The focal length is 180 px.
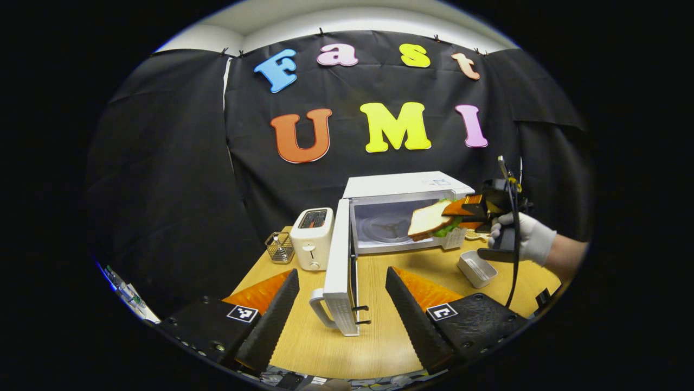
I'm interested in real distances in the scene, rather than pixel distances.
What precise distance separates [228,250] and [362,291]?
717mm

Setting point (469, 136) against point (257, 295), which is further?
point (469, 136)

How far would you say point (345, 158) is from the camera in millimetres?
808

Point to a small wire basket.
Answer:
(280, 246)

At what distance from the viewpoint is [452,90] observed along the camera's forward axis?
0.65 m

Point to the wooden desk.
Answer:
[379,336]

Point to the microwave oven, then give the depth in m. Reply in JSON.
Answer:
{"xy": [406, 212], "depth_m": 0.652}

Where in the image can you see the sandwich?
[431,220]

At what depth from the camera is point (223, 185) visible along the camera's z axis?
0.69 meters

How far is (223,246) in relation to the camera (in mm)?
684

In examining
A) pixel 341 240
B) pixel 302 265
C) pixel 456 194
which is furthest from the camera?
pixel 302 265

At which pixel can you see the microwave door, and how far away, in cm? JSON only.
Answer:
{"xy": [341, 260], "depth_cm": 22.7}

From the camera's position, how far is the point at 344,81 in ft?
2.26

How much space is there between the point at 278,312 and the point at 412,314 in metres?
0.08

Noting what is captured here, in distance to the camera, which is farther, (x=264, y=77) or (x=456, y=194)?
(x=264, y=77)

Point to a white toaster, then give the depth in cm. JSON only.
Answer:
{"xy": [312, 236], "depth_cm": 45.5}

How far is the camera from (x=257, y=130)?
2.374ft

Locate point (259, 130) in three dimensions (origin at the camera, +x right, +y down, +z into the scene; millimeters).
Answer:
(-427, -386, 726)

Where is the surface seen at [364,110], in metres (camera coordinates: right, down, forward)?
(0.091, -0.486, 0.743)

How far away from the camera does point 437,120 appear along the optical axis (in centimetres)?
73.5

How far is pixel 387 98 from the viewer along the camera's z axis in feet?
2.37

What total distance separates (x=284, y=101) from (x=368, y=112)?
0.42 metres

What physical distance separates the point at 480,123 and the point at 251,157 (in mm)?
1260
